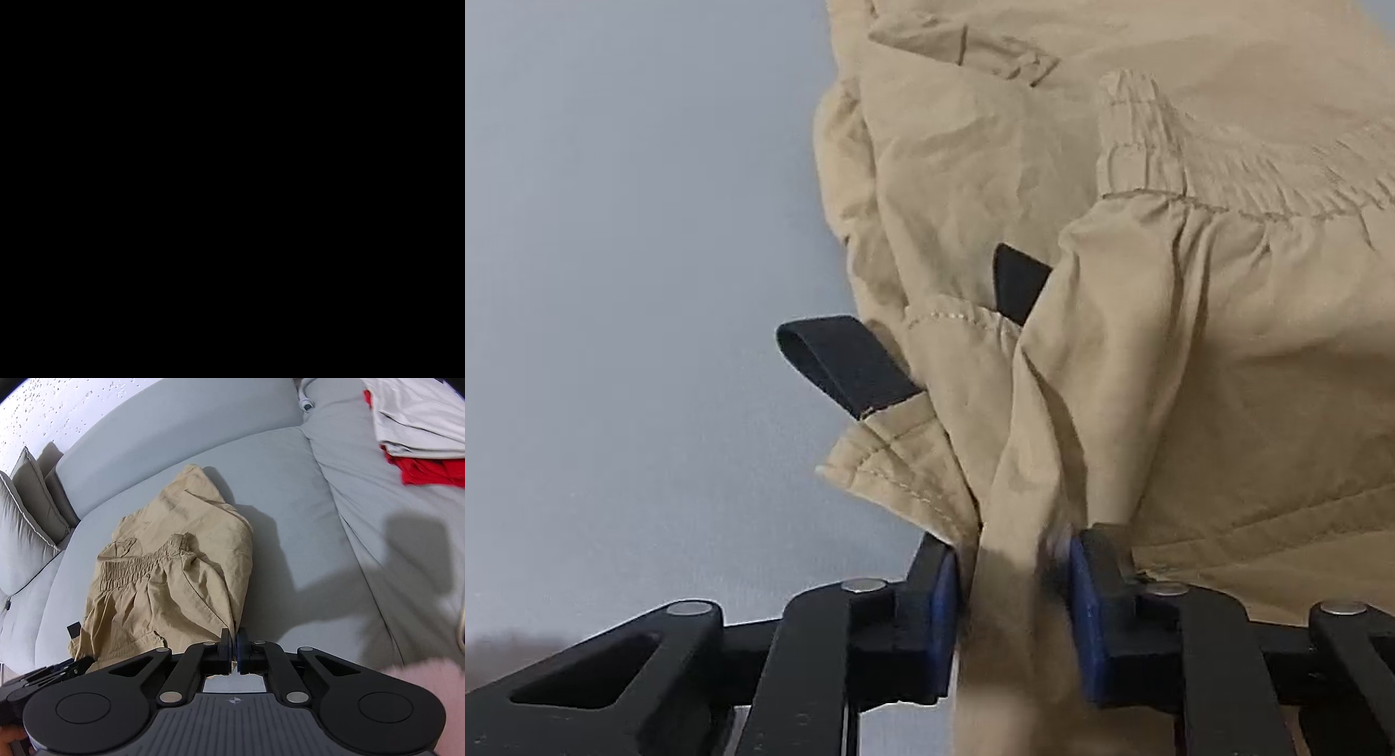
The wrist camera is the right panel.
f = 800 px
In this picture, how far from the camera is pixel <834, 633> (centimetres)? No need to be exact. 9 cm.
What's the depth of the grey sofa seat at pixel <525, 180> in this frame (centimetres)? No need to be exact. 34 cm.
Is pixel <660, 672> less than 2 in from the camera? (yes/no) No.
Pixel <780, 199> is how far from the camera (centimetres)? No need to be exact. 33 cm.
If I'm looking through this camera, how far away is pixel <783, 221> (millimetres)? 322 mm.
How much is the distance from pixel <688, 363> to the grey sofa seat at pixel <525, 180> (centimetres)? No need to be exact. 15 cm.
